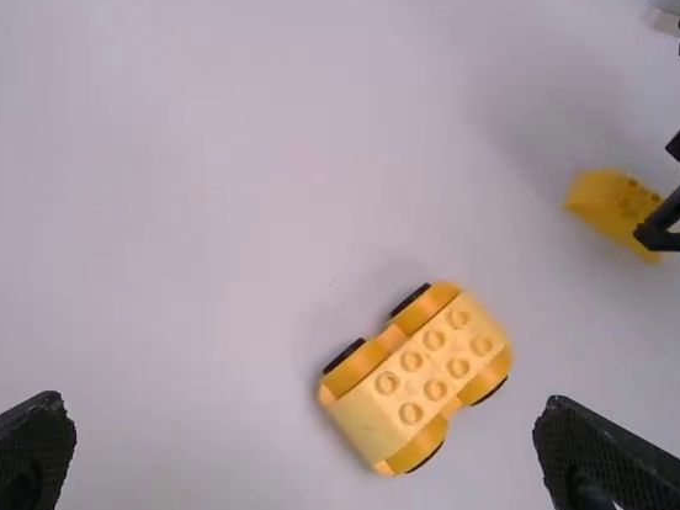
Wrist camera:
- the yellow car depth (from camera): 215 mm
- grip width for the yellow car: 51 mm
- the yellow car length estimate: 89 mm
